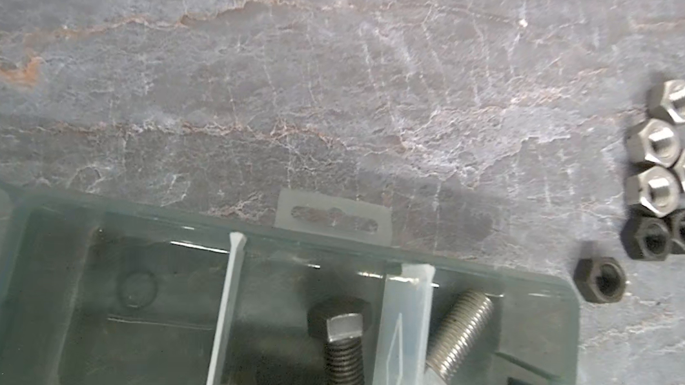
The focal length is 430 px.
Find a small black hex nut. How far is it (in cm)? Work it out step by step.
Position in the image: (644, 236)
Endpoints: (621, 234), (669, 241)
Size in pixels = √((669 - 621)² + (241 - 234)²) = 49 px
True size ≈ 2.5 cm
Depth = focal length · true size / size in pixels = 430 · 2.5 / 49 = 21.9 cm
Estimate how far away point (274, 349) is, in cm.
18.3
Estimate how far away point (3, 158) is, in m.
0.174
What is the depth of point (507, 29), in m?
0.240
